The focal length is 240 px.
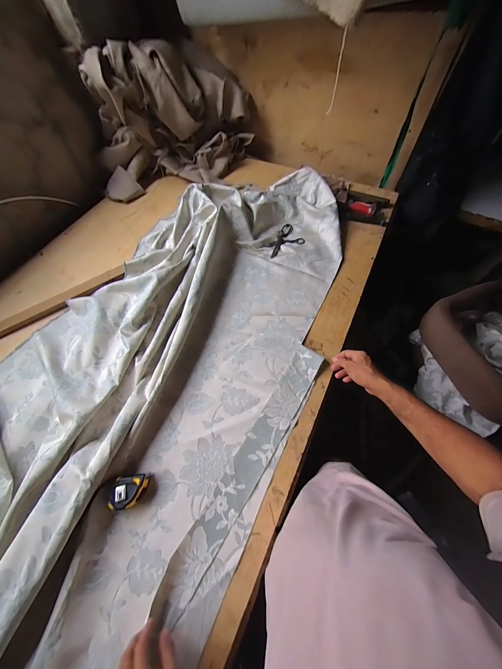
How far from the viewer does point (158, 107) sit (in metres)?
0.98

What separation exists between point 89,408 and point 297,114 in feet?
4.65

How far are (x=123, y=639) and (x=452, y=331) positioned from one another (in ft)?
3.95

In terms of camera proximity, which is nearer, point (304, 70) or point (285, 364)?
point (285, 364)

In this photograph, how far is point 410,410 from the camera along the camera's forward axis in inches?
17.70

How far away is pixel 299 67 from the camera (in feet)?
3.14

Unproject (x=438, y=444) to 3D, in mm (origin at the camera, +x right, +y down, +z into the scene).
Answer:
(317, 187, 406)

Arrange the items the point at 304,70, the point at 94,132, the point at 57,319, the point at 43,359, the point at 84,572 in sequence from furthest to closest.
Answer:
the point at 94,132 → the point at 304,70 → the point at 57,319 → the point at 43,359 → the point at 84,572

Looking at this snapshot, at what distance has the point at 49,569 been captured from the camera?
0.48 metres

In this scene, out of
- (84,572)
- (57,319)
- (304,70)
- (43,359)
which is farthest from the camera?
(304,70)

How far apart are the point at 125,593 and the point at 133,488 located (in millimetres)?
192

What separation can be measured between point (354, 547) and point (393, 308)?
4.855 ft

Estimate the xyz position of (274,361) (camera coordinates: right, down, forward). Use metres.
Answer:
(0.070, 0.082, 0.724)

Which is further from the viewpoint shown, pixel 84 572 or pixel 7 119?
pixel 7 119

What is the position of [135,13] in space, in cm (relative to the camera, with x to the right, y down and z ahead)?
(-44.7, -124.4, 93.2)

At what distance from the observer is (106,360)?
0.74 meters

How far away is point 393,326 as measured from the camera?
1.52 m

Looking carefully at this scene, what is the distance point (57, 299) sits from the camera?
82.3 cm

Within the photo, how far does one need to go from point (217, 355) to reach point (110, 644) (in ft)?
2.09

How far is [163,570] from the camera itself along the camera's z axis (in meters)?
0.52

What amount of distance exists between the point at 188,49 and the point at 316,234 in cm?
99.3

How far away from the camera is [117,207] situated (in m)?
1.08

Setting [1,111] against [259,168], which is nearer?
[1,111]
